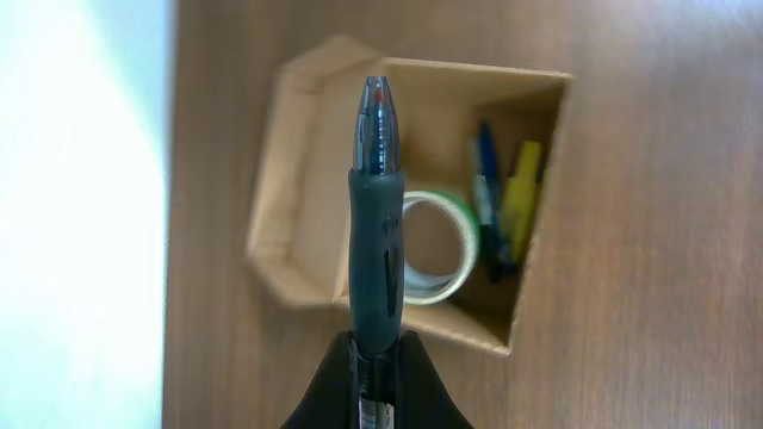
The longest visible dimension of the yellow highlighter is 9.2 cm.
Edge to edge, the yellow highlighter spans 2.6 cm.
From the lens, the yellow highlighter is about 33.7 cm away.
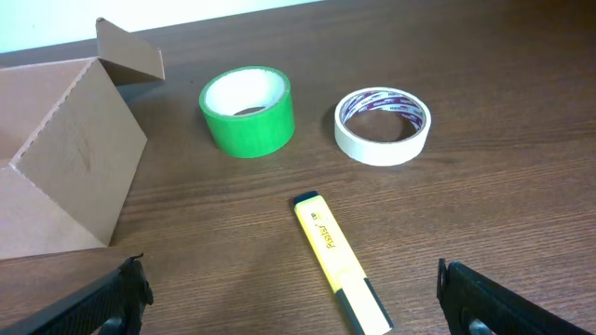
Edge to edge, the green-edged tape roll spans 8.1 cm.
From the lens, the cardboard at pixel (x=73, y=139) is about 22.3 cm away.
